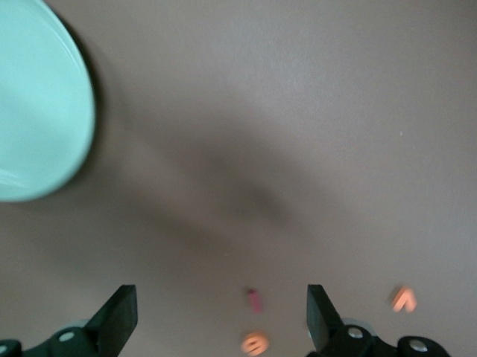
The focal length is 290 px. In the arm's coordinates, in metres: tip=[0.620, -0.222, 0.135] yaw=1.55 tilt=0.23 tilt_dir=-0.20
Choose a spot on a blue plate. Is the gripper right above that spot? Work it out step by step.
Blue plate: at (47, 100)
Where the gripper would land: (236, 199)
Offset right in the picture ≈ -0.177 m
Offset up in the picture ≈ 0.101 m
Picture right, in the arm's axes = (cos(yaw), sin(yaw)) = (cos(1.55), sin(1.55)) = (0.021, 1.000)
Picture up, in the arm's axes = (-sin(yaw), cos(yaw)) = (-1.000, 0.021)
Move = offset right × picture right + offset up × picture up = -0.177 × (0.021, 1.000) + 0.101 × (-1.000, 0.021) = (-0.105, -0.175) m
Goal = tip + move = (0.620, -0.222) + (-0.105, -0.175) = (0.515, -0.397) m
Distance to move = √((-0.105)² + (-0.175)²) = 0.204 m
Lined up (within 0.02 m)? 0.204 ≥ 0.02, so no
